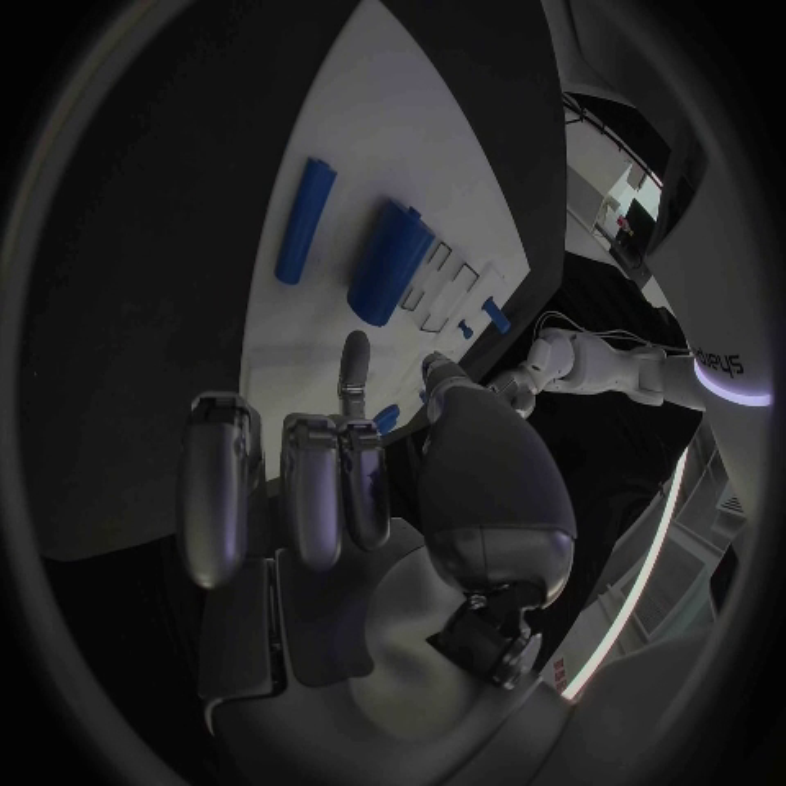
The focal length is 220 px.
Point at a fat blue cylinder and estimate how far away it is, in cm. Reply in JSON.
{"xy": [400, 241], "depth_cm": 10.8}
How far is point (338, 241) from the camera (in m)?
0.116
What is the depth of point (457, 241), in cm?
17.2
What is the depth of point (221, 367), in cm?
12.5
